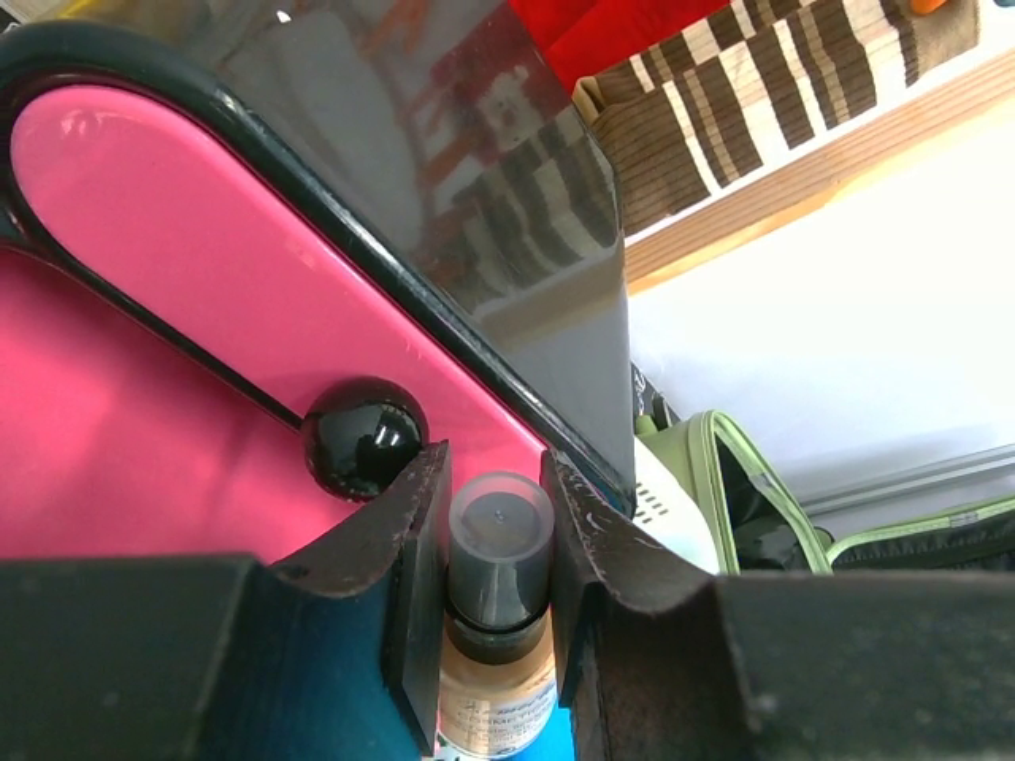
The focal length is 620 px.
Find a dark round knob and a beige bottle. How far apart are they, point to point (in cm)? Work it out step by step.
Dark round knob: pixel (365, 432), depth ≈ 14.3 cm
Beige bottle: pixel (498, 677), depth ≈ 12.2 cm
Gap across the image ≈ 5.7 cm
Depth gap = 14.3 - 12.2 = 2.1 cm
Total distance = sqrt(gap across the image^2 + depth gap^2) = sqrt(5.7^2 + 2.1^2) = 6.1 cm
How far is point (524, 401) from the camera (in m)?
0.158
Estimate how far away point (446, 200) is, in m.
0.155
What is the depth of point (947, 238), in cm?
61.4
